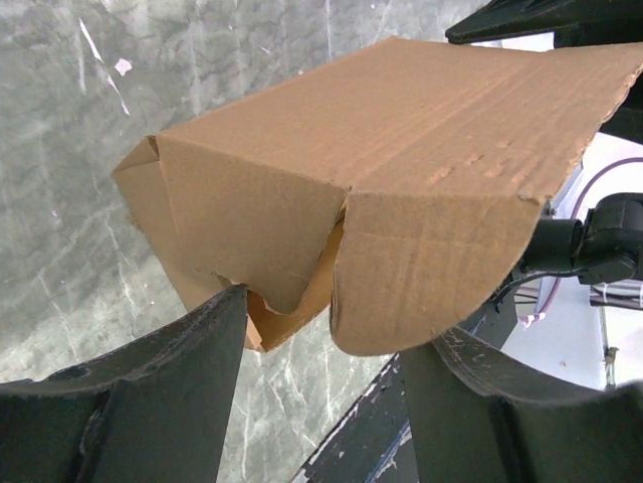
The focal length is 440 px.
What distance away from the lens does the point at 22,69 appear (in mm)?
176

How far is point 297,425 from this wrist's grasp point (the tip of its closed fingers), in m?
0.166

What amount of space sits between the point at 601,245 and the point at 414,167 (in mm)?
406

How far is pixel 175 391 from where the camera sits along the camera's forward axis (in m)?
0.084

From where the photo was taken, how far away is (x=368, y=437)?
1.078 feet

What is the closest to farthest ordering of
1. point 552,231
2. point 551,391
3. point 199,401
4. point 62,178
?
point 551,391 < point 199,401 < point 62,178 < point 552,231

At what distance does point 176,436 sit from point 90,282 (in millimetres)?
133

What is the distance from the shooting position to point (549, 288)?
59.0cm

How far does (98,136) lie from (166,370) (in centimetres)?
15.2

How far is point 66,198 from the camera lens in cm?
18.7

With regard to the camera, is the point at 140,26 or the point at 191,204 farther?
the point at 140,26

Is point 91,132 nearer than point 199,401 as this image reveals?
No

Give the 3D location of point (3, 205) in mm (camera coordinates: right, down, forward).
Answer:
(-124, -14, 172)

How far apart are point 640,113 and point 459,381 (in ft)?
0.734

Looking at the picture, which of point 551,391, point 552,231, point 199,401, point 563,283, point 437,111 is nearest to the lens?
point 551,391

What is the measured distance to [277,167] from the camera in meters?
0.118

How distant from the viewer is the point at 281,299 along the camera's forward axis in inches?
5.52

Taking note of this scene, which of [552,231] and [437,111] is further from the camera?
[552,231]

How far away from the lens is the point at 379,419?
1.107ft

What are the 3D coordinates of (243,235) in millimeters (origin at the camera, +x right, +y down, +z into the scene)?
(-25, -2, 139)

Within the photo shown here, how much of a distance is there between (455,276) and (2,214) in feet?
0.571

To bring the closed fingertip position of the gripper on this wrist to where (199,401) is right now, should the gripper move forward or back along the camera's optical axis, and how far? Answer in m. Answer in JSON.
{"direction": "back", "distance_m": 0.051}

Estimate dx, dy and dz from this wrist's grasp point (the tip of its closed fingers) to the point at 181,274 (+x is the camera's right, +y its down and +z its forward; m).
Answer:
(-0.066, -0.003, 0.057)

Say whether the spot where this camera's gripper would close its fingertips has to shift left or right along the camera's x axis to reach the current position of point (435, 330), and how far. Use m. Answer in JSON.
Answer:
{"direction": "right", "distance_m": 0.025}

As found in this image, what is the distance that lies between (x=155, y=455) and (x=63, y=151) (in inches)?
6.13

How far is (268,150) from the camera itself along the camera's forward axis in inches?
5.09

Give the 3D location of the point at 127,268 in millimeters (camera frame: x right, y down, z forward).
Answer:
(-91, 12, 205)
